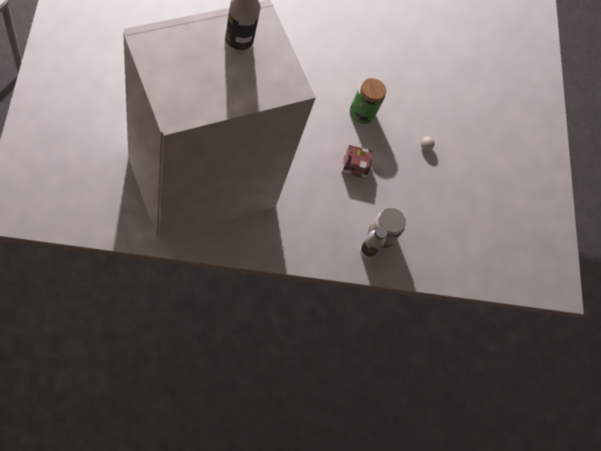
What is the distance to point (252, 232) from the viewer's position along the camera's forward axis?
196.9cm

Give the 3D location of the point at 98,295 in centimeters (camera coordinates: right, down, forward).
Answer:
(-72.1, 25.0, 271.4)

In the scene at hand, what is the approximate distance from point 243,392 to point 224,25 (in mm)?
1483

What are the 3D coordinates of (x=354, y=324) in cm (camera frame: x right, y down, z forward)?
(20.1, 36.9, 285.0)

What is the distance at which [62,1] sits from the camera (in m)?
2.145

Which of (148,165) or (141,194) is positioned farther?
(141,194)

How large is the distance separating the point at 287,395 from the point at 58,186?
118.7 centimetres

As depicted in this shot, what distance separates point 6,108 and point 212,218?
1440 mm

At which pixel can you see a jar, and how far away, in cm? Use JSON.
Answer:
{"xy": [391, 224], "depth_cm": 193.7}

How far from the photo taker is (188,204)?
1779 mm

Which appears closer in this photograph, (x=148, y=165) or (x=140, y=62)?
(x=140, y=62)

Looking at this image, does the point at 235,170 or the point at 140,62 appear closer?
the point at 140,62

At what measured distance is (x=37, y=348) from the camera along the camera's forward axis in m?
2.603

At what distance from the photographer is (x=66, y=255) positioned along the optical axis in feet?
9.030

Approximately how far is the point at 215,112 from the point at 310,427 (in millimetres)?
1512

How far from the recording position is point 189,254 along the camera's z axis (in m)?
1.913

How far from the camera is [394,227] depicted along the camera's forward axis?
1935 millimetres

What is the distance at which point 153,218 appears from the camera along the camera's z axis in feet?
6.132
